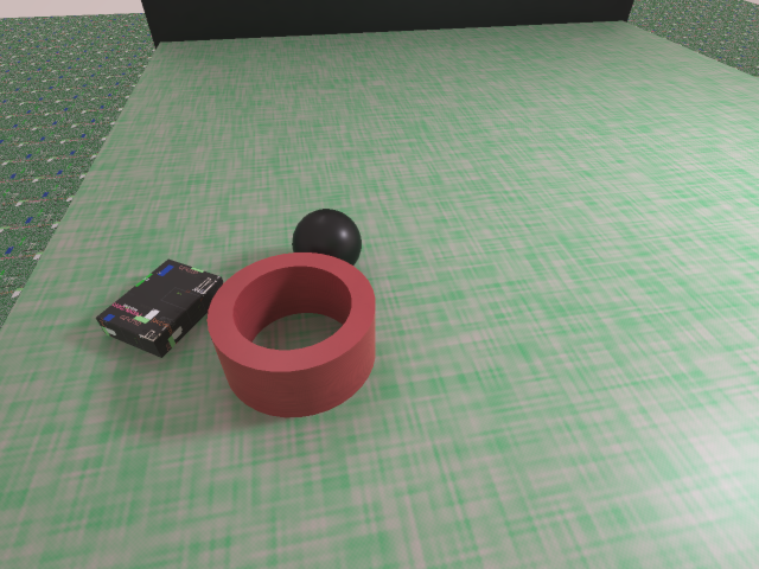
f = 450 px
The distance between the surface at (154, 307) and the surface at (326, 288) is 126mm.
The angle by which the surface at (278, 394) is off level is 90 degrees.
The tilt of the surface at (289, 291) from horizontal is 90 degrees.
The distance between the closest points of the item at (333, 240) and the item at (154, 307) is 59mm.
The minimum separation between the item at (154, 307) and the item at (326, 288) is 32mm.
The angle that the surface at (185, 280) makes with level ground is 0 degrees.
